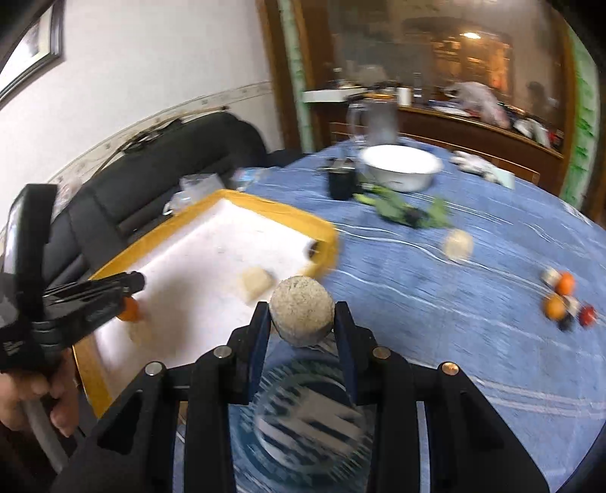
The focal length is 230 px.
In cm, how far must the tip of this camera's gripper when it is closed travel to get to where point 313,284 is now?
2.7

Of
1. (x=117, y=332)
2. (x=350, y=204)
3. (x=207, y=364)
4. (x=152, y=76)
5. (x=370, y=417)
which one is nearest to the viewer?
(x=207, y=364)

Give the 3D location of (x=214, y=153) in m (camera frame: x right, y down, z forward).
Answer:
(-0.411, -0.464, 1.001)

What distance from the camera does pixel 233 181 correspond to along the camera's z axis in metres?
0.930

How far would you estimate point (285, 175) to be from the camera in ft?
1.559

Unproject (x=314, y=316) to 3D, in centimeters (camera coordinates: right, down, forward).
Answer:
(0.7, 3.0, 10.3)

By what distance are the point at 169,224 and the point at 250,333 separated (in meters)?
0.296

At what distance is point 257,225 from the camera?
343 millimetres

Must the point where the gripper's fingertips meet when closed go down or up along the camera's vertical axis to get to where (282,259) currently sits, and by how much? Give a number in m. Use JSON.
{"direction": "up", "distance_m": 0.026}

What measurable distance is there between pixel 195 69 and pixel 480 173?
1402 millimetres

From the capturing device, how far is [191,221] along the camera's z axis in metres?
0.340

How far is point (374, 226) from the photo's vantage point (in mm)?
316

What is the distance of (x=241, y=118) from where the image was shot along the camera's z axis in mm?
1265

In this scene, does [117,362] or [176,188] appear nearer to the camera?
[117,362]

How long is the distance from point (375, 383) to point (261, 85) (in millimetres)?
1684

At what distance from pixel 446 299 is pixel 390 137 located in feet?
1.235

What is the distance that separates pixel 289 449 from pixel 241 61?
1.691m

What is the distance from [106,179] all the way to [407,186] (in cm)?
104.5

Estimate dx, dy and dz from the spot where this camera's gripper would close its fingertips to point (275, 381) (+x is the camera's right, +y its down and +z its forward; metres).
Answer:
(-0.022, 0.075, 0.048)

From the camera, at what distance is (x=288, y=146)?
4.474 ft

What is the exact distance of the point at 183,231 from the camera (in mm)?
335

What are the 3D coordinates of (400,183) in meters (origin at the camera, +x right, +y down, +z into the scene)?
(0.165, -0.110, 0.350)

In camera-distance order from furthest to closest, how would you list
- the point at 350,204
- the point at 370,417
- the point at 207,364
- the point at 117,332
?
the point at 350,204
the point at 117,332
the point at 370,417
the point at 207,364

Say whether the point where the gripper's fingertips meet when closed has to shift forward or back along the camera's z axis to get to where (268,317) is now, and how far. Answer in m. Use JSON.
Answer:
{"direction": "back", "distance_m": 0.022}

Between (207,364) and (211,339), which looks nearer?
(207,364)

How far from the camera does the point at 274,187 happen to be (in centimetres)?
43.9
